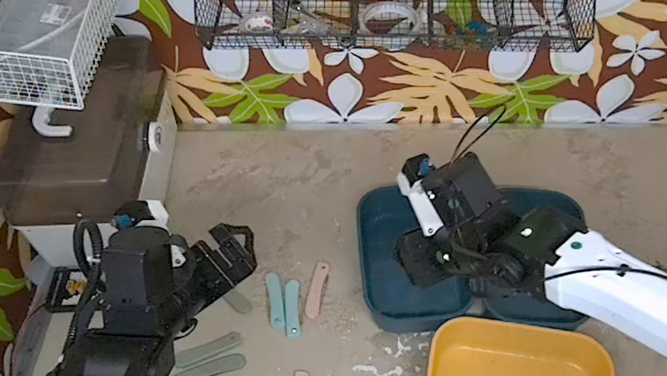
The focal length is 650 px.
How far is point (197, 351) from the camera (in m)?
0.94
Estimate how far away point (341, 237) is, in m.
1.08
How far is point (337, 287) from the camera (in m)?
1.01
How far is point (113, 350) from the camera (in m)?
0.57
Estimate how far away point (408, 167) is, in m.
0.76
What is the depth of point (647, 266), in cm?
55.1
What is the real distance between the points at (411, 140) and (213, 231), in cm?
56.7
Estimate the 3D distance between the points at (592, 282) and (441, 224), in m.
0.18
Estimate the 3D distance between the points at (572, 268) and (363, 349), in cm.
45.8
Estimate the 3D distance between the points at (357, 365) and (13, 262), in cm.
55.5
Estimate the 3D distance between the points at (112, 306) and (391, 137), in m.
0.71
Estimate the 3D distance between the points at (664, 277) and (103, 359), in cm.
48.1
